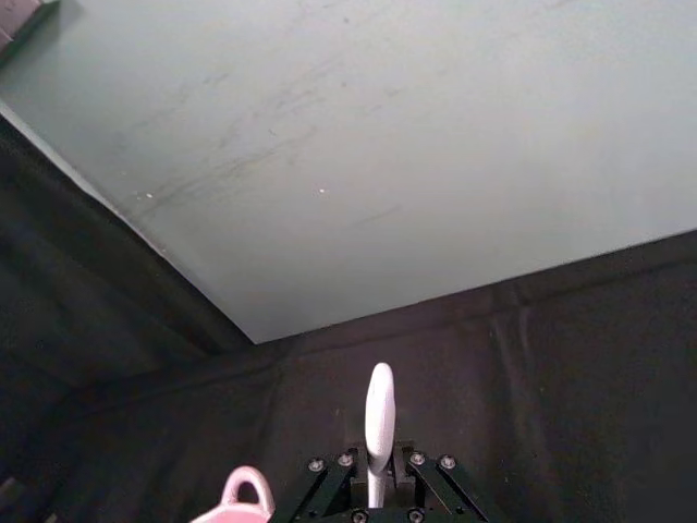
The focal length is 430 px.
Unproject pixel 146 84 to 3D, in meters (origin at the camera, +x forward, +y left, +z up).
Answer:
(0.679, 0.321, 0.284)

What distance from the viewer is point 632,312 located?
33.4 cm

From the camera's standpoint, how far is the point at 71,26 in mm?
636

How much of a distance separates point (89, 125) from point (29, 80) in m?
0.11

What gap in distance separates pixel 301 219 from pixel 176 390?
0.36 m

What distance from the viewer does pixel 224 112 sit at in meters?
0.69

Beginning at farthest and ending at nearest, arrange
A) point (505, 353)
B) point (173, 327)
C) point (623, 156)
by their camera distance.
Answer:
1. point (173, 327)
2. point (623, 156)
3. point (505, 353)

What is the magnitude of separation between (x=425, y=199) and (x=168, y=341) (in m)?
0.65

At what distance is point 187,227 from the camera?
2.861 feet

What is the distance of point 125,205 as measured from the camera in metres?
0.86

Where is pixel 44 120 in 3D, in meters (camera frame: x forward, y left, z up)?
(0.758, 0.541, 0.253)

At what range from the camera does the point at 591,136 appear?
61.8 centimetres

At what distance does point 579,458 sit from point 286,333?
0.82 m

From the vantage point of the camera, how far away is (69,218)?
80.7 centimetres

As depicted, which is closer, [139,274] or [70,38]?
[70,38]

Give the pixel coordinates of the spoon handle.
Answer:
(380, 414)

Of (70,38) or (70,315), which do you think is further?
(70,315)

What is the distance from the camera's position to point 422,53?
1.915 ft
